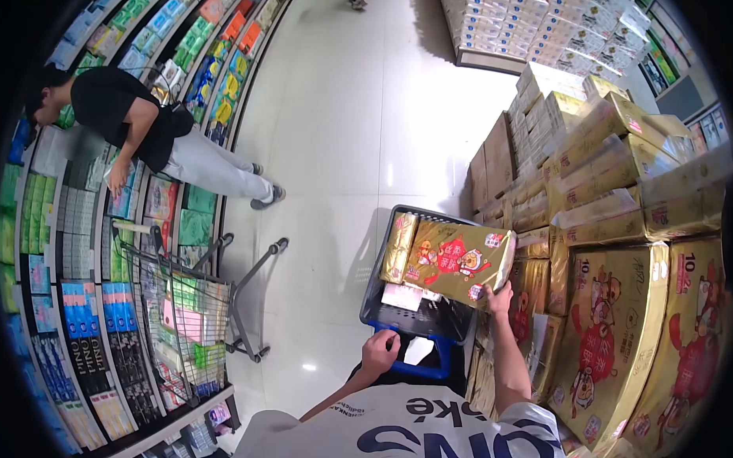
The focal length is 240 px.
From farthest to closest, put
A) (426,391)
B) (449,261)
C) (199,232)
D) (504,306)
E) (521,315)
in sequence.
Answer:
(199,232), (449,261), (521,315), (504,306), (426,391)

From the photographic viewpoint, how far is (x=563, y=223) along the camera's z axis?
425 mm

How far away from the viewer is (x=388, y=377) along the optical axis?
52.9 cm

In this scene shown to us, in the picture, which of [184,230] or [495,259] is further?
[184,230]

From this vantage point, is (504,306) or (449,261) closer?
(504,306)

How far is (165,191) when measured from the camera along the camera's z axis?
41.95 inches

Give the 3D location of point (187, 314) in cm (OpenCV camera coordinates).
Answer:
(-86.2, 40.6, 88.3)

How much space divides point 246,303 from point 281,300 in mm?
348

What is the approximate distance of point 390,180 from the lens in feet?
4.648

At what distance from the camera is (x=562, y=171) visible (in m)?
0.436

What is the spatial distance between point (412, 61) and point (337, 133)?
2.640 feet

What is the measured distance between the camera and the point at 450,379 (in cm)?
52.9

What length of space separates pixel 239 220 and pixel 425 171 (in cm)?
131.2

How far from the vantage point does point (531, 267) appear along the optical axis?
0.606 meters

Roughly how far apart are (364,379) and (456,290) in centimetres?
41.9

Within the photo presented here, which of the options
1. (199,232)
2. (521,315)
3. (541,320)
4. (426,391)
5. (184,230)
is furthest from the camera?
(199,232)

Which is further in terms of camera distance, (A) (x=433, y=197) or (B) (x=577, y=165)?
(A) (x=433, y=197)

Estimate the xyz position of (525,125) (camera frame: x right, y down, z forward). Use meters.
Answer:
(0.529, -0.350, 0.630)

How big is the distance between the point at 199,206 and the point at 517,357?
1.744m

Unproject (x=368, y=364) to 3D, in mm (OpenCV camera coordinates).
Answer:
(5, 333, 534)

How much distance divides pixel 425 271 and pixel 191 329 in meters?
1.098

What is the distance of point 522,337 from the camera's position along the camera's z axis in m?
0.586

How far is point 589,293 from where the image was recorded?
13.42 inches
